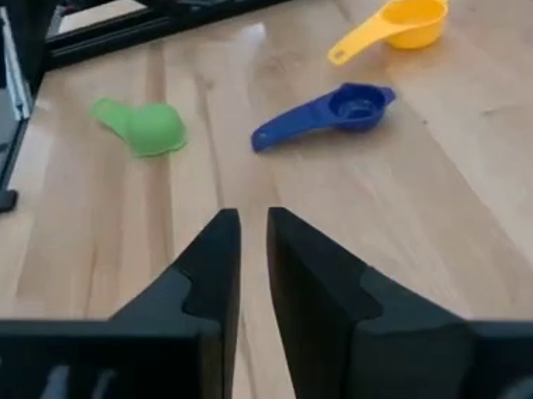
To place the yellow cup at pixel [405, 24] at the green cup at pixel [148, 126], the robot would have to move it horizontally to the left in the image.
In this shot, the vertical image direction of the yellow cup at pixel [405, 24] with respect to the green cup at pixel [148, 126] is up.
